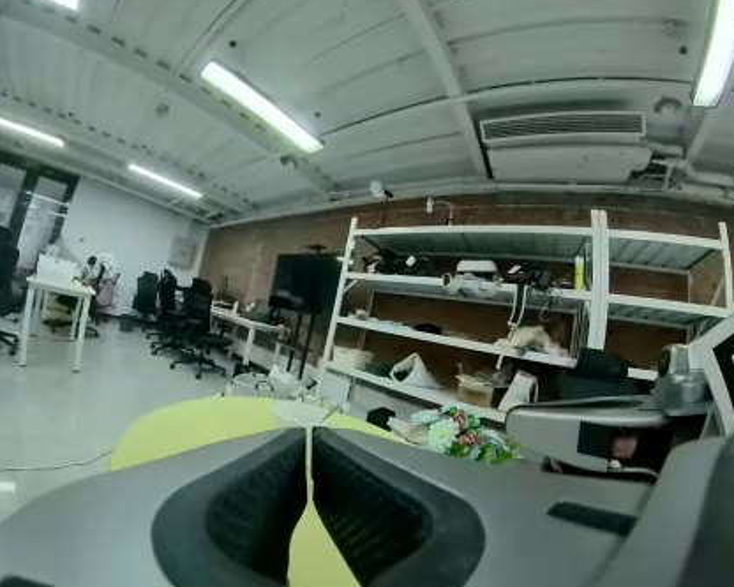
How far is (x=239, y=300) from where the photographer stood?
15.700ft

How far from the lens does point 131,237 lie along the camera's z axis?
4.374m

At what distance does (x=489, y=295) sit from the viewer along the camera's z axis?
2068mm

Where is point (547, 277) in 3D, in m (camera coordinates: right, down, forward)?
(1.309, -0.116, 1.839)

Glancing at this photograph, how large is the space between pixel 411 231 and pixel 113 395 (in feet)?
10.346

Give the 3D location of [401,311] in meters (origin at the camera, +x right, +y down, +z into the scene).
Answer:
(0.399, 0.202, 3.133)

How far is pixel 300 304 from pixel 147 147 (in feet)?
12.088

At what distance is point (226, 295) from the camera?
15.670 feet

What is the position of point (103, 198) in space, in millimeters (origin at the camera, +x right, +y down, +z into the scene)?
(-5333, -2088, 3738)

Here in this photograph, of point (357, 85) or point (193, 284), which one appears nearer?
point (357, 85)

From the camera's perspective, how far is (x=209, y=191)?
14.646 ft

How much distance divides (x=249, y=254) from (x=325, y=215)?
6.284 feet

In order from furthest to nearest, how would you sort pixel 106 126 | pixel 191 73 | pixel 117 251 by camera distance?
pixel 117 251 > pixel 106 126 > pixel 191 73

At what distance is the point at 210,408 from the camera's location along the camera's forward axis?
0.586 metres

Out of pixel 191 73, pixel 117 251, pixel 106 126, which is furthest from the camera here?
pixel 117 251

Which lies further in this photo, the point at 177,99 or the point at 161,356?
the point at 161,356

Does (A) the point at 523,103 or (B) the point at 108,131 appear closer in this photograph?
(A) the point at 523,103

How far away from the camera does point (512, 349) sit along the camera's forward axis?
74.36 inches

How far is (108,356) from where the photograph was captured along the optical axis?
7.656 feet

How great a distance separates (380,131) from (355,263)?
5.467 ft

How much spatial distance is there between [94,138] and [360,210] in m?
4.421

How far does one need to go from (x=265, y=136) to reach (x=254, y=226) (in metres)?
2.523

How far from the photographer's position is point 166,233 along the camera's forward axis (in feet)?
16.620
